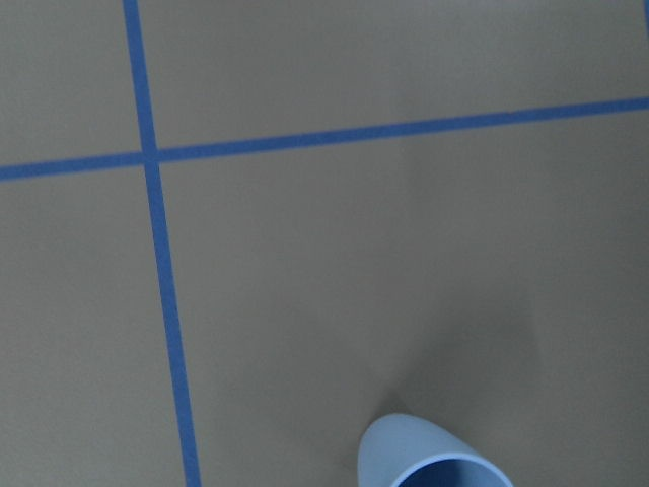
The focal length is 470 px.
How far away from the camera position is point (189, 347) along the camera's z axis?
0.33 m

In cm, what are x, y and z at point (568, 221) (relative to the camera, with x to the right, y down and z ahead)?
(18.7, -1.9, 36.2)

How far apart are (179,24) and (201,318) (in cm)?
20.8

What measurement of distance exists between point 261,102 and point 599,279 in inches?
11.38

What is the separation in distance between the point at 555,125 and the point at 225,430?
33.4cm

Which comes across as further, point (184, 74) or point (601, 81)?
point (601, 81)

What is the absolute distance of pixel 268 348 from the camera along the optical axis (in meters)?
0.34

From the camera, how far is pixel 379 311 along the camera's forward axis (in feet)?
1.13

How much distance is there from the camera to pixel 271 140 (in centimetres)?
33.9

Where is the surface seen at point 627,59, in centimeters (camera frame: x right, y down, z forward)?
(24.0, -14.8, 37.2)

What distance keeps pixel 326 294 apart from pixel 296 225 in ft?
0.18

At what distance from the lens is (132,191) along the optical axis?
1.074 ft

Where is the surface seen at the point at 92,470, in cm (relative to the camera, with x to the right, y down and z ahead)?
(-15.8, 15.2, 32.0)

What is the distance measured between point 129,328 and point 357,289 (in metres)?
0.16

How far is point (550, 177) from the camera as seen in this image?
36.1 centimetres

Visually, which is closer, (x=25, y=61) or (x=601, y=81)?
(x=25, y=61)

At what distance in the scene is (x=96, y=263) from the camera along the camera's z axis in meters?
0.32

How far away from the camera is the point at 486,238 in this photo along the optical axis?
355 millimetres

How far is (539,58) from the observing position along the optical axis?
363 mm

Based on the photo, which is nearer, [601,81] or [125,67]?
[125,67]

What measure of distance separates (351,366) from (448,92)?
0.709 feet
